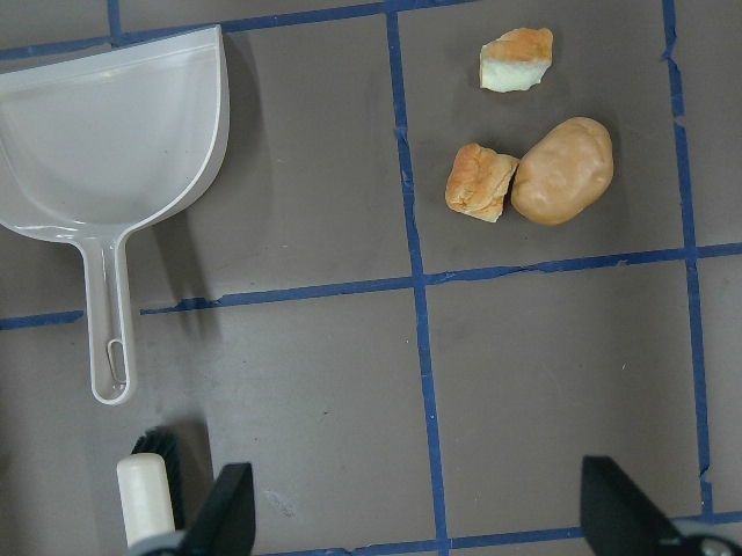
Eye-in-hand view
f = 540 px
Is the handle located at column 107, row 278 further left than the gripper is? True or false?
true
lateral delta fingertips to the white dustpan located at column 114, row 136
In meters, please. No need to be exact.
left 0.24m
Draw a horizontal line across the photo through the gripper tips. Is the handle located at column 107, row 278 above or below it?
above
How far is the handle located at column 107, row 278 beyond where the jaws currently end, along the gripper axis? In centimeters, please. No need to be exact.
25cm
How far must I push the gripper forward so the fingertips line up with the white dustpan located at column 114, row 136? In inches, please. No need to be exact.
13in
